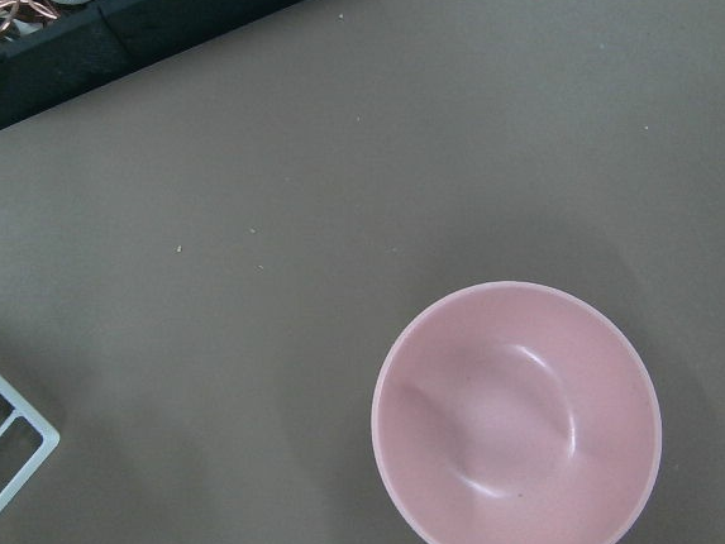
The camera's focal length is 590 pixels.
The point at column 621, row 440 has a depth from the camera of 11.7 inches.
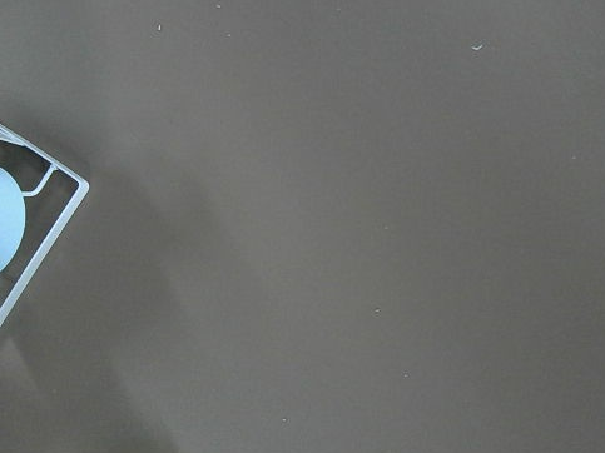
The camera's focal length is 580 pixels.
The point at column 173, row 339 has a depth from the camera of 16.7 inches.
